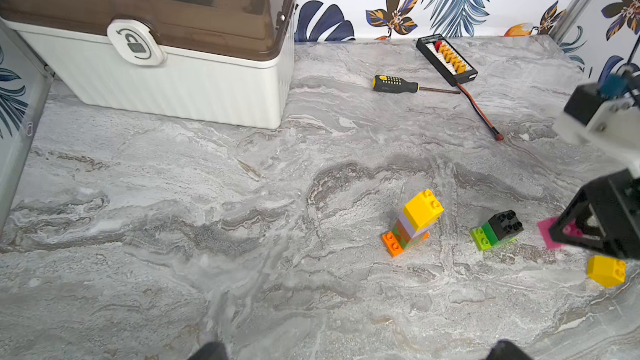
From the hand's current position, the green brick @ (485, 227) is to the right.
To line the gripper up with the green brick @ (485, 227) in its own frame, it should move 18.6 cm to the right and 13.5 cm down.
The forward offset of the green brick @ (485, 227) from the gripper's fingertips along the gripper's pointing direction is 29.2 cm.
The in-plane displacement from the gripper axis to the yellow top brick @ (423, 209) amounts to 7.5 cm to the right and 7.3 cm down.
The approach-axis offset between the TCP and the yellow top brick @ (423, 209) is 23.0 cm.
